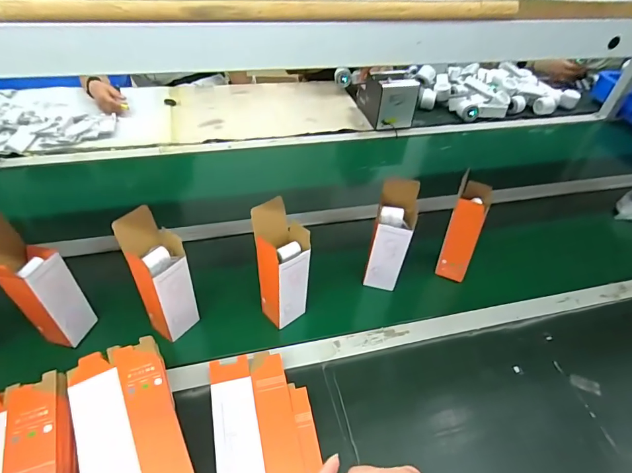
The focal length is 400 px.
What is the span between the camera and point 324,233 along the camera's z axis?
0.936m

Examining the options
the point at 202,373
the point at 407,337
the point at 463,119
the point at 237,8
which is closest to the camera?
the point at 237,8

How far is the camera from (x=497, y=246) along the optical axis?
4.976 feet

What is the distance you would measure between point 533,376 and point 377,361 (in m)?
0.272

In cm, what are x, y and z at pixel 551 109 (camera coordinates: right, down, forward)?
(83.3, -44.9, 140.4)

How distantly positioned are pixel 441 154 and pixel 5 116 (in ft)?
4.496

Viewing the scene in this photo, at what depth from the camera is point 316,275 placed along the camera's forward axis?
94.8 centimetres

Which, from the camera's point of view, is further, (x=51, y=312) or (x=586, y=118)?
(x=586, y=118)

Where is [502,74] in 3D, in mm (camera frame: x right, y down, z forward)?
(700, -611, 1491)

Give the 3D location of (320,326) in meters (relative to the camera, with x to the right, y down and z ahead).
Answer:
(0.010, 0.214, 0.941)

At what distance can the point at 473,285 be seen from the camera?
1516 millimetres

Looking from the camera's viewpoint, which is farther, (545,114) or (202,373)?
(545,114)

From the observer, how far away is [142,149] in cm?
112.1

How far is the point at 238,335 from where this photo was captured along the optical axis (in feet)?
2.481

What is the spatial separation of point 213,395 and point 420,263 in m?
0.501

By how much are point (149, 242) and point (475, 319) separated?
2.006 ft

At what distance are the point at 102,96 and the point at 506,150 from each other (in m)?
1.388

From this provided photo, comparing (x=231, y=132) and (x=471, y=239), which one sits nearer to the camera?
(x=471, y=239)

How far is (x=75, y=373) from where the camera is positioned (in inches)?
21.29

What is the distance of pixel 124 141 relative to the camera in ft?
3.757

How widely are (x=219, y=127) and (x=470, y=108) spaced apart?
84.0 cm

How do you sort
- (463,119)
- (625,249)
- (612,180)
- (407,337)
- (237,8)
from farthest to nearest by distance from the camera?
(463,119) → (612,180) → (625,249) → (407,337) → (237,8)

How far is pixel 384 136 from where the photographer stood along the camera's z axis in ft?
4.213
